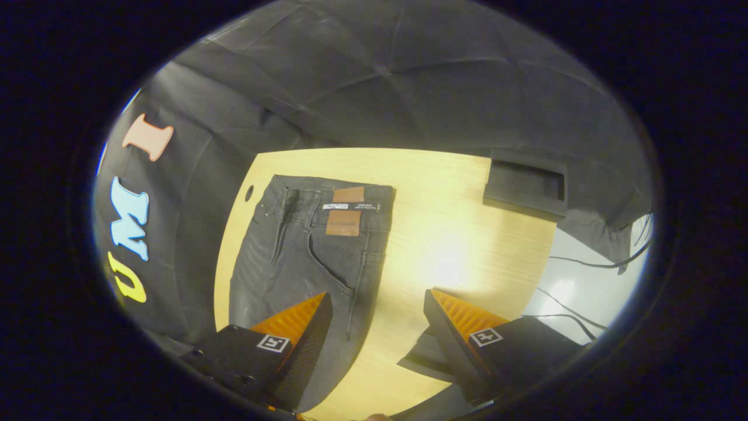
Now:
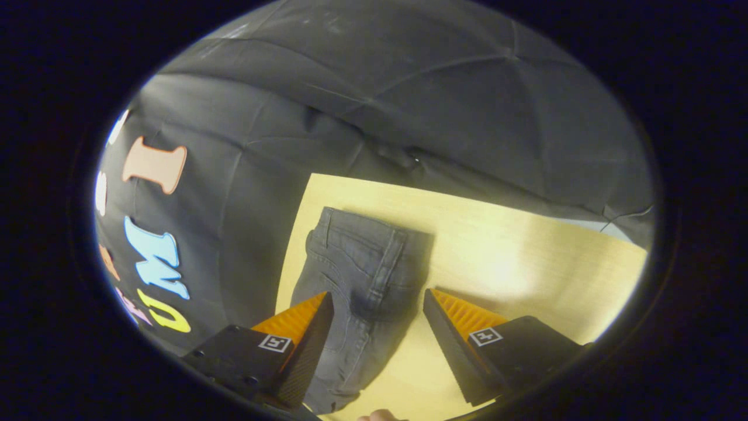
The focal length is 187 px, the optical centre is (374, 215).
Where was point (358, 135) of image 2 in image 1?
[297, 132]
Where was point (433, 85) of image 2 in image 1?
[338, 96]
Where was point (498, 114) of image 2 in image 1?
[380, 113]
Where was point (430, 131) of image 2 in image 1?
[341, 128]
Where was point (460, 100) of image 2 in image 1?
[354, 105]
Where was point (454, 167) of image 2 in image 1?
hidden
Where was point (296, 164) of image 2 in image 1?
[248, 149]
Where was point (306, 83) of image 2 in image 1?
[265, 91]
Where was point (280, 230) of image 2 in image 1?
[228, 199]
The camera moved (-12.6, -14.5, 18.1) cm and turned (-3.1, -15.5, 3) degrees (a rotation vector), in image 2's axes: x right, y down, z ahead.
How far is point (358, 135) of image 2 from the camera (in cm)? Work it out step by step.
Same point in image 1: (297, 132)
Lens distortion: too large to triangulate
Depth by eye: about 66.2 cm
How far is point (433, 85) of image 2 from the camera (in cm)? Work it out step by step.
Same point in image 1: (338, 96)
Lens distortion: too large to triangulate
Depth by eye: about 26.5 cm
